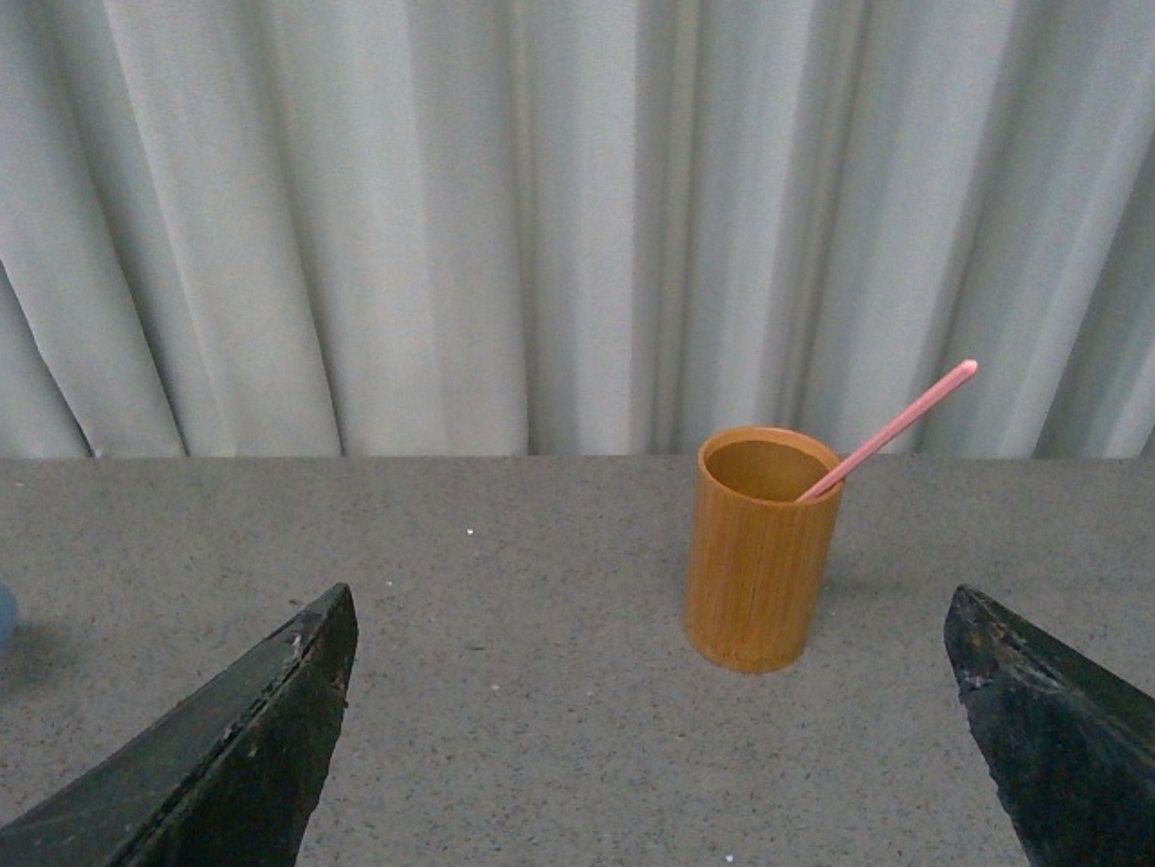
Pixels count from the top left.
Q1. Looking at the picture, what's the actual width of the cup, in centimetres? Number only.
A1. 7.4

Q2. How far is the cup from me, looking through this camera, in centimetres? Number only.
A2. 38.6

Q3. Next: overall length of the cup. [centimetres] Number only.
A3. 14.9

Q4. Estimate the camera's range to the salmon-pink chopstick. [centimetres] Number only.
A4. 32.5

